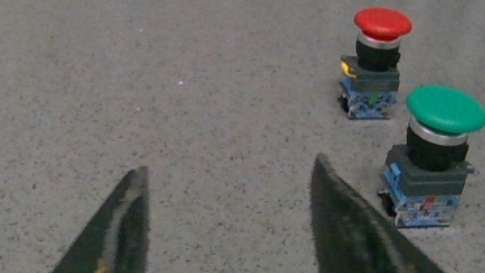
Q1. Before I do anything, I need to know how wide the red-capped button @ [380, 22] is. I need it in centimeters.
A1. I'd estimate 3.6cm.

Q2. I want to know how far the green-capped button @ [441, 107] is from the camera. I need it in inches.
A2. 10.4in from the camera.

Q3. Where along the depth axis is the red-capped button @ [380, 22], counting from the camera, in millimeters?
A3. Close to 352mm.

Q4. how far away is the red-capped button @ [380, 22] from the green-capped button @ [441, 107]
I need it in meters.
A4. They're about 0.103m apart.

